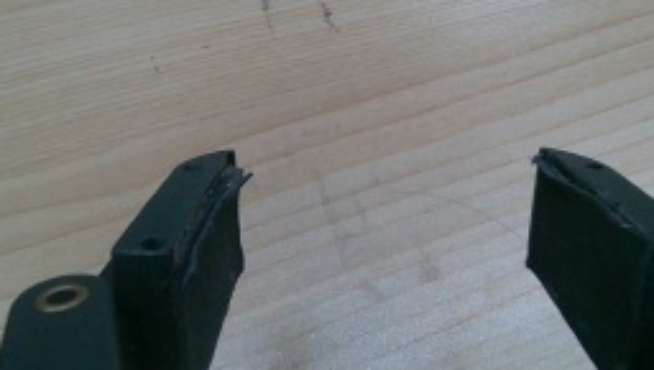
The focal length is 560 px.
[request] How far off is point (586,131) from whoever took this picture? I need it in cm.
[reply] approx. 17.1 centimeters
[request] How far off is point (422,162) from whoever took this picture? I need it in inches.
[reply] approx. 6.7 inches
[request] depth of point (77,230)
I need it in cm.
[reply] approx. 16.4 centimeters
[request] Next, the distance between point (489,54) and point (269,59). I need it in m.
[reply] approx. 0.076 meters
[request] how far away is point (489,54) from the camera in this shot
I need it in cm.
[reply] approx. 18.8 centimeters
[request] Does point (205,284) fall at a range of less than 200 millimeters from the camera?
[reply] yes
